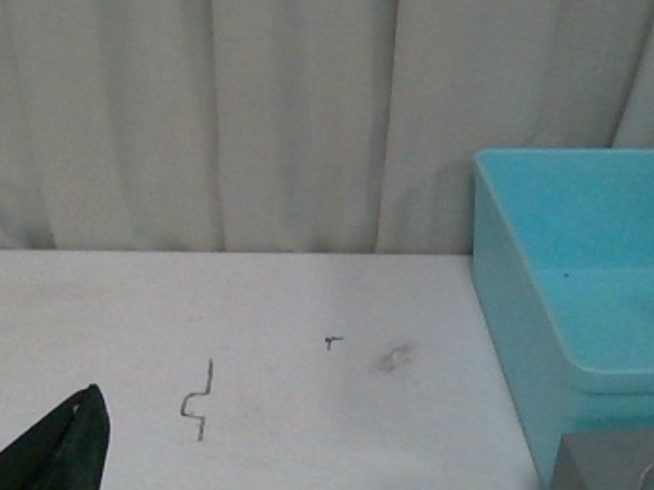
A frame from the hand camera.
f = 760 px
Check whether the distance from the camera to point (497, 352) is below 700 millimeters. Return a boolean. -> true
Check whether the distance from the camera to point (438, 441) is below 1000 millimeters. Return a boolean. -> true
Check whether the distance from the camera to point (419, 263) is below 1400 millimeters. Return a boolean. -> true
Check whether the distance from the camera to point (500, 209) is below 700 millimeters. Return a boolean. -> true
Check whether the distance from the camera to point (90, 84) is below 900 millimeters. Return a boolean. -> true
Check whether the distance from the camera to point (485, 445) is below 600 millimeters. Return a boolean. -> true
